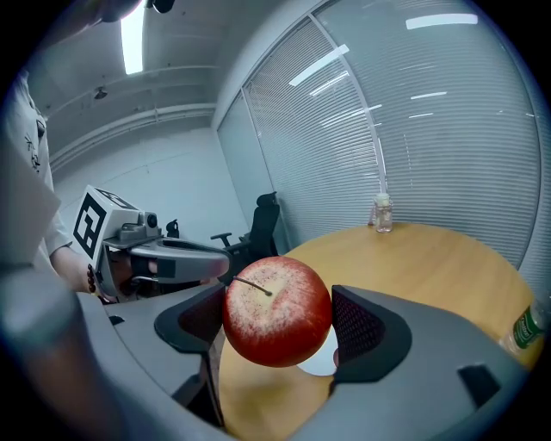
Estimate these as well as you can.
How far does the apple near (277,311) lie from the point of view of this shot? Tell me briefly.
Roughly 5.8cm.
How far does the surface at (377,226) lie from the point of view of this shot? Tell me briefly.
Roughly 53.3cm.
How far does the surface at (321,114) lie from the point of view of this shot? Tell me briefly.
Roughly 71.8cm.
